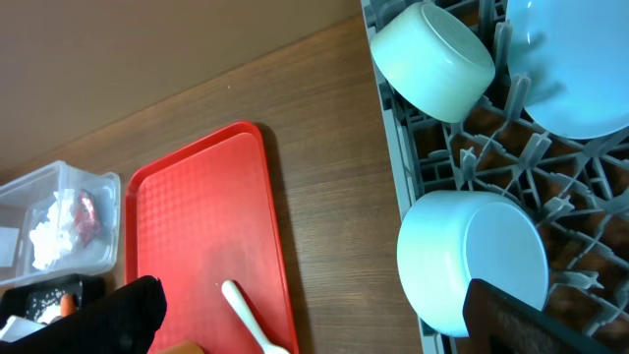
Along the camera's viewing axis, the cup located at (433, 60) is 254 mm out.
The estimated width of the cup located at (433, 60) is 101 mm.
